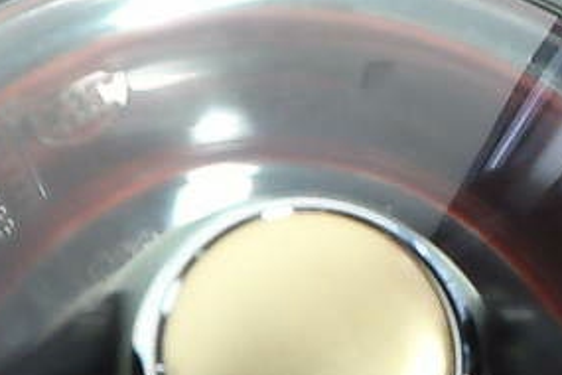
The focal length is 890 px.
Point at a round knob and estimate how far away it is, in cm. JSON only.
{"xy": [310, 332], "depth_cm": 12.3}
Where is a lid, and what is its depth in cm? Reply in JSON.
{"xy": [310, 145], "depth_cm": 22.5}
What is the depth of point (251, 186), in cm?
22.1
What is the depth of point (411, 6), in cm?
22.4
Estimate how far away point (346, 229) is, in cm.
13.0
